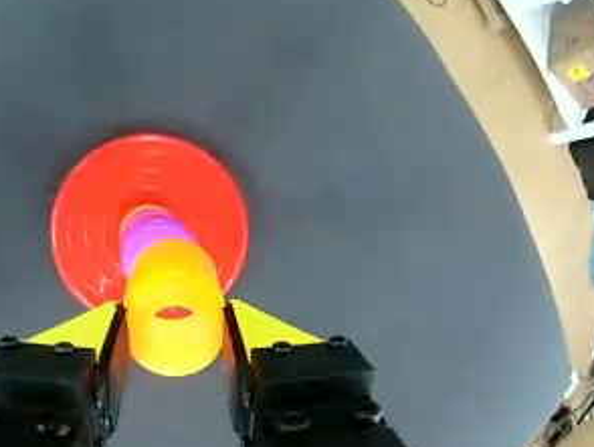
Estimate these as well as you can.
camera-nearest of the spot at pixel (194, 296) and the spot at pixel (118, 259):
The spot at pixel (194, 296).
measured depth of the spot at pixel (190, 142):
14.4 in.
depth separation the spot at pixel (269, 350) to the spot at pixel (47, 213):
9.1 in.
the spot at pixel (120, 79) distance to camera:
13.4 in.
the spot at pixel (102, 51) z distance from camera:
13.1 in.
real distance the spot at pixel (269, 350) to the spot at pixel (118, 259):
10.6 in.
